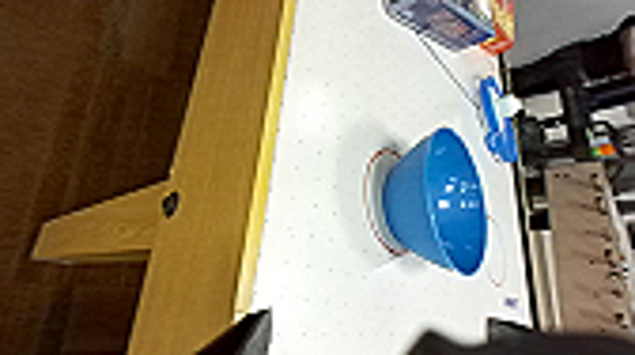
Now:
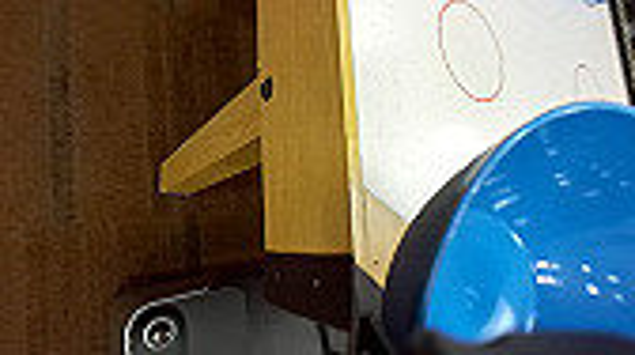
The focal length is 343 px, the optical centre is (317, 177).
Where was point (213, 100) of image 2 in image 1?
[136, 157]
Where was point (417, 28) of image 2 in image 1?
[345, 175]
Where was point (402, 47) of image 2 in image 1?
[326, 194]
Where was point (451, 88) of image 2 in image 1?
[370, 240]
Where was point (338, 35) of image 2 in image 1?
[252, 188]
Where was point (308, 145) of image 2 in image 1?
[192, 299]
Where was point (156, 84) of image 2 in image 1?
[71, 131]
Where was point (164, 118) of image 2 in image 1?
[68, 169]
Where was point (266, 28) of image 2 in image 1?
[188, 137]
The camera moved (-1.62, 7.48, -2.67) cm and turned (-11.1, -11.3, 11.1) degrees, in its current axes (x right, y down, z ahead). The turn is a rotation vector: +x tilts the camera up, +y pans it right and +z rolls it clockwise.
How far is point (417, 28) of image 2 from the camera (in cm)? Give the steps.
Same point in image 1: (345, 175)
Lens distortion: small
With the camera's turn undone = (345, 175) rotated by (11.1, 11.3, -11.1) degrees = (409, 94)
Shift in y = 94 − 28 = 66 px
Pixels from centre = 94 − 177 = -83 px
Depth = (focal length × move down − pixels from centre × move ahead) / shift = (343 × 7.48 − (-83) × (-2.67)) / 66 = (2565.64 − 221.61) / 66 = 2344.03 / 66 = 35.5 cm
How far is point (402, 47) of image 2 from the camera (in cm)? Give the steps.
Same point in image 1: (326, 194)
Lens distortion: small
With the camera's turn undone = (326, 194) rotated by (11.1, 11.3, -11.1) degrees = (392, 118)
Shift in y = 118 − 47 = 71 px
Pixels from centre = 118 − 177 = -59 px
Depth = (focal length × move down − pixels from centre × move ahead) / shift = (343 × 7.48 − (-59) × (-2.67)) / 71 = (2565.64 − 157.53) / 71 = 2408.11 / 71 = 33.9 cm
